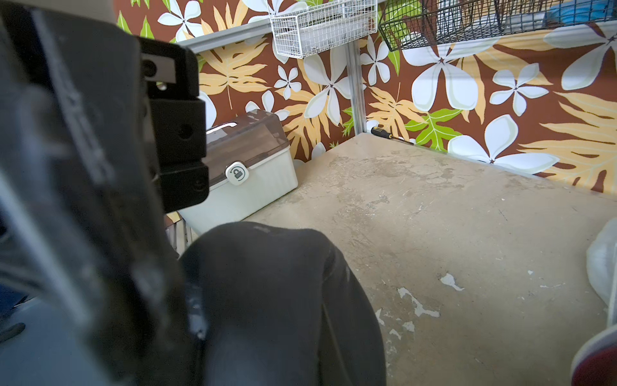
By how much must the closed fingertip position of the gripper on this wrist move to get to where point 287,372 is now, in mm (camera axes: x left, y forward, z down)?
(6, -35, -4)

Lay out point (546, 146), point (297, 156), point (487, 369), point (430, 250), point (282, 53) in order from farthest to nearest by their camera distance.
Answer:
1. point (297, 156)
2. point (282, 53)
3. point (546, 146)
4. point (430, 250)
5. point (487, 369)

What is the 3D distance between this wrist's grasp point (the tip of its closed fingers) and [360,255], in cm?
35.0

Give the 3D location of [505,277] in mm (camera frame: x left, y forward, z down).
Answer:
(-299, 326, 119)

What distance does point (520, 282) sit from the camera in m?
0.316

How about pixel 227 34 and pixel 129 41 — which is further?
pixel 227 34

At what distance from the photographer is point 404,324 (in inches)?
12.30

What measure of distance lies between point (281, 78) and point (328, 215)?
1.494ft

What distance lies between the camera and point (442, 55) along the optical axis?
1.809ft

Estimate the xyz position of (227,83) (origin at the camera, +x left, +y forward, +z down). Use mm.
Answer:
(235, 635, -297)

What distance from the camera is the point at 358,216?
1.662 ft

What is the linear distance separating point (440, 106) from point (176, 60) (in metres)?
0.698

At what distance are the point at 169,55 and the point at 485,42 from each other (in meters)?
0.633

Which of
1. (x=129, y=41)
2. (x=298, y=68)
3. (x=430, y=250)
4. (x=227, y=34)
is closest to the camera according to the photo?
(x=129, y=41)

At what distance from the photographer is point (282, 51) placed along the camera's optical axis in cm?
62.4

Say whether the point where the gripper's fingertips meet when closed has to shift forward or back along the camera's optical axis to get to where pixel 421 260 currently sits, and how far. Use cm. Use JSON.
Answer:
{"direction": "forward", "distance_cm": 28.7}

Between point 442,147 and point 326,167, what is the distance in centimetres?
35.9

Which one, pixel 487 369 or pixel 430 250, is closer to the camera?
pixel 487 369

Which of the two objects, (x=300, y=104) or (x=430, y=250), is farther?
(x=300, y=104)

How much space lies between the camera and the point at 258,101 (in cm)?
69.6

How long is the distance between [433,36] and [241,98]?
0.541m

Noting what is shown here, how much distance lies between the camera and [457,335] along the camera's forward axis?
0.287 meters

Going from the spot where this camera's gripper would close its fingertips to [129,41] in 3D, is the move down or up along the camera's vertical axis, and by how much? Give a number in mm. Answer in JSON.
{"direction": "up", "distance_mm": 91}

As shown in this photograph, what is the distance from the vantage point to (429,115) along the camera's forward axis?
2.136 ft

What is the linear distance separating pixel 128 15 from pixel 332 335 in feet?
2.331

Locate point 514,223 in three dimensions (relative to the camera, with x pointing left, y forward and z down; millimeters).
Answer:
(-375, 390, 52)

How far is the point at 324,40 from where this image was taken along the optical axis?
1.842 ft
